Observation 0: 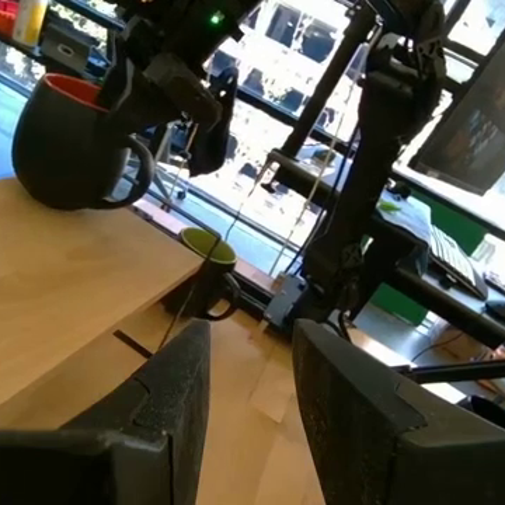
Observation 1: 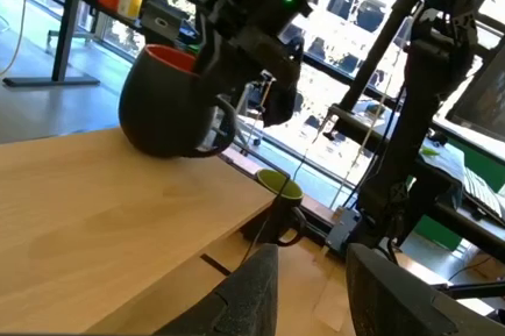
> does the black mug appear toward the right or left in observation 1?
left
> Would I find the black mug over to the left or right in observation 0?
left
